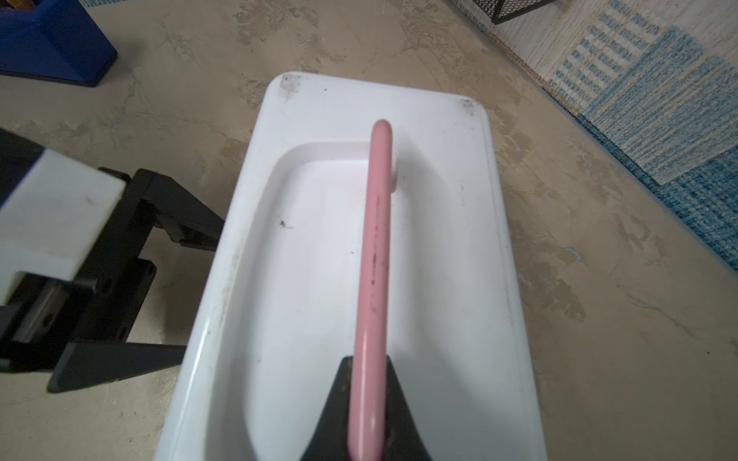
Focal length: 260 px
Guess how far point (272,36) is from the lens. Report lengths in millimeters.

approximately 372 millimeters

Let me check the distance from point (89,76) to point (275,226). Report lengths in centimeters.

approximately 36.3 centimeters

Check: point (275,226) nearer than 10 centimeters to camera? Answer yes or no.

no

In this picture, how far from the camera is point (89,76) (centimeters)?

approximately 30.0 centimeters

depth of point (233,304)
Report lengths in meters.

approximately 0.106 meters

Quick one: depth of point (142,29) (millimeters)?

approximately 356 millimeters

